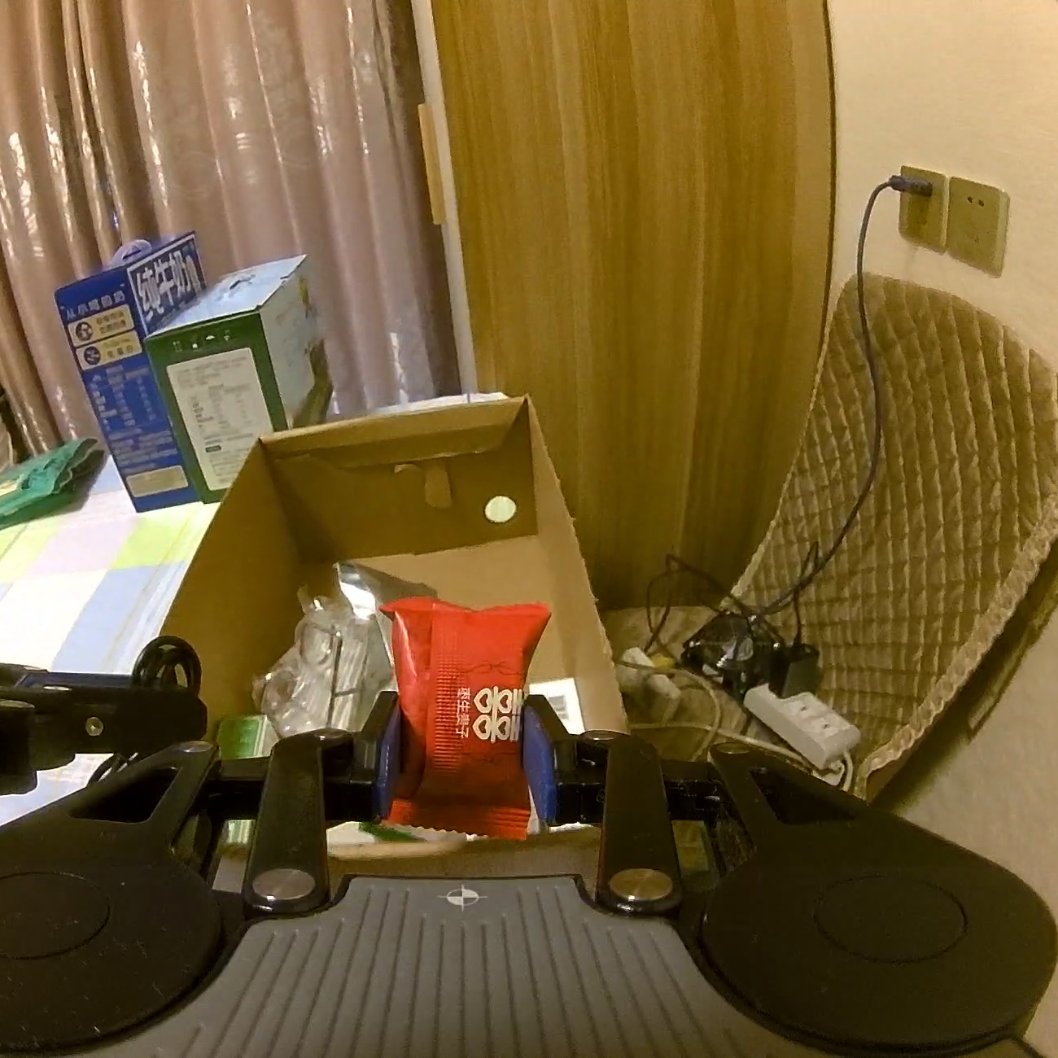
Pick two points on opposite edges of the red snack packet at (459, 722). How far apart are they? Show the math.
Actual span: about 5.5 cm
Endpoints: (454, 830), (466, 608)
Span in pixels = sqrt((466 - 454)^2 + (830 - 608)^2) = 222 px
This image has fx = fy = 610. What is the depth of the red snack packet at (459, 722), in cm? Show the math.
Depth = focal length * actual span / span in pixels = 610 * 5.5 / 222 = 15.1 cm
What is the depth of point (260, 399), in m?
0.566
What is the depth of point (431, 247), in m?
1.362
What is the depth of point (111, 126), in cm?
103.7
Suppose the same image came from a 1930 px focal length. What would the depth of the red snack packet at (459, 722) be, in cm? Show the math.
Depth = focal length * actual span / span in pixels = 1930 * 5.5 / 222 = 47.8 cm
